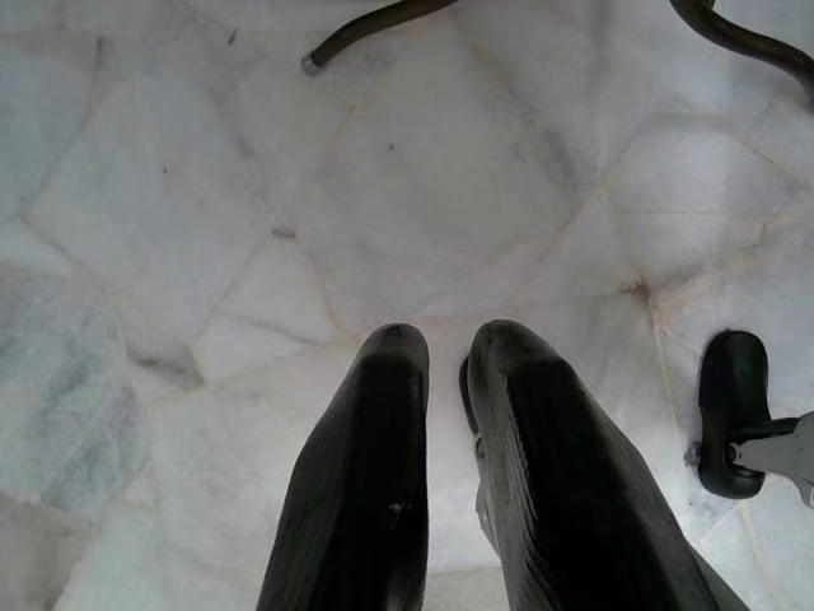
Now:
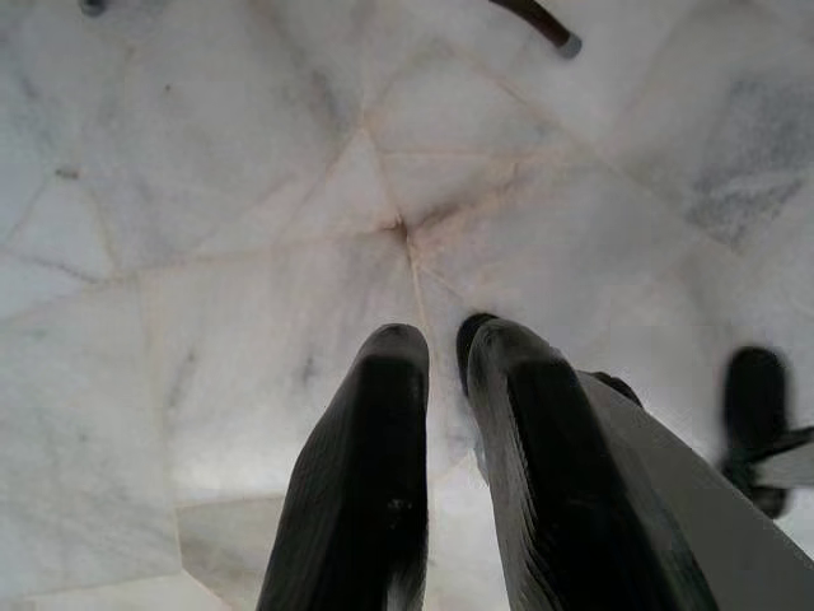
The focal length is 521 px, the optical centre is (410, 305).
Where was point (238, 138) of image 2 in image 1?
[466, 197]
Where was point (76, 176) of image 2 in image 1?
[294, 235]
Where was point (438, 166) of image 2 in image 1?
[680, 226]
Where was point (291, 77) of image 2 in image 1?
[522, 135]
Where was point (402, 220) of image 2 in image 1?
[643, 282]
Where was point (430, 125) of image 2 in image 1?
[671, 184]
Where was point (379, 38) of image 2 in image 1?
[615, 96]
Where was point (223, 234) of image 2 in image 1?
[451, 296]
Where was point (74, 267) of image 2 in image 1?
[292, 329]
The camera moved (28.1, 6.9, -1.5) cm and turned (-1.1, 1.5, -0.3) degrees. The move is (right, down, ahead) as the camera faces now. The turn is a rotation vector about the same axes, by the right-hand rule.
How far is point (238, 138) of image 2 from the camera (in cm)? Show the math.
Match in image 1: (466, 197)
Lens distortion: small
Without the rotation = (466, 197) rotated by (1.1, -1.5, 0.3) degrees = (453, 187)
Parallax in x = 453 - 238 = 215 px
Pixels from centre = 453 - 410 = 43 px
Depth = (focal length * move right - pixels from centre * move ahead) / parallax = (521 * 28.1 - 43 * (-1.5)) / 215 = (14640.1 - (-64.5)) / 215 = 14704.6 / 215 = 68.4 cm
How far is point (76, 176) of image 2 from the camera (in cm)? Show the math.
Match in image 1: (294, 235)
Lens distortion: small
Without the rotation = (294, 235) rotated by (1.1, -1.5, 0.3) degrees = (280, 224)
Parallax in x = 280 - 76 = 204 px
Pixels from centre = 280 - 410 = -130 px
Depth = (focal length * move right - pixels from centre * move ahead) / parallax = (521 * 28.1 - (-130) * (-1.5)) / 204 = (14640.1 - 195) / 204 = 14445.1 / 204 = 70.8 cm
